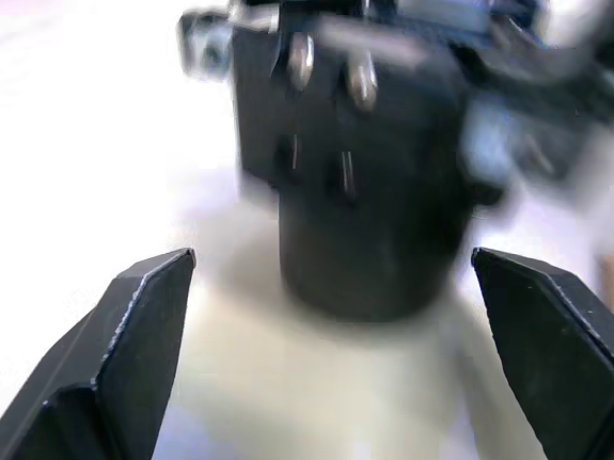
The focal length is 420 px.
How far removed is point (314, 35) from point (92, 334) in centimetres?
5.7

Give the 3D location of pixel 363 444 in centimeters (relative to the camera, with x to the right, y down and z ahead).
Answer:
(1.1, 4.3, 8.5)

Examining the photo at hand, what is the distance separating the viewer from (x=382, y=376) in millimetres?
95

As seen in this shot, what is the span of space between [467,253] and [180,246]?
80 millimetres

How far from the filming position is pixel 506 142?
7.0 cm

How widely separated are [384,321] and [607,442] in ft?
0.165

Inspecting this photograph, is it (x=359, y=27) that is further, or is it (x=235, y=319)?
(x=235, y=319)

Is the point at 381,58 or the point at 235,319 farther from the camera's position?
the point at 235,319

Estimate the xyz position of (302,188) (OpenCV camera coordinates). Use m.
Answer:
(-0.001, -0.008, 0.081)

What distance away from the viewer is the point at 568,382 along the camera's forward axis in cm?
6.7

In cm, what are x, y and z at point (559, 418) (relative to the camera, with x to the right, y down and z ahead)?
(4.2, 3.1, 7.0)

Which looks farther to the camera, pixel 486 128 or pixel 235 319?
pixel 235 319

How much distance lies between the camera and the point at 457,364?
0.320 ft

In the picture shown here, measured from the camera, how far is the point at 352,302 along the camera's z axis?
10.0 cm

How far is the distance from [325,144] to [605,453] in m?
0.064

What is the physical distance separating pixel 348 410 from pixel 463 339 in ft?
0.111

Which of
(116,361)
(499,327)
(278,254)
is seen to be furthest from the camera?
(278,254)

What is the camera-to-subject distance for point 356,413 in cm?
8.9

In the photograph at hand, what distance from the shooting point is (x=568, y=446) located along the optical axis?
6.7 cm

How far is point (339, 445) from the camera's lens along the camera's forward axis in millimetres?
84

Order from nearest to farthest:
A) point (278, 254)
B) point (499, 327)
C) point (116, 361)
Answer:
point (116, 361)
point (499, 327)
point (278, 254)

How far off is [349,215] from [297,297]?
1.46 inches

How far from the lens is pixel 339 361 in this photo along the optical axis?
0.098 meters
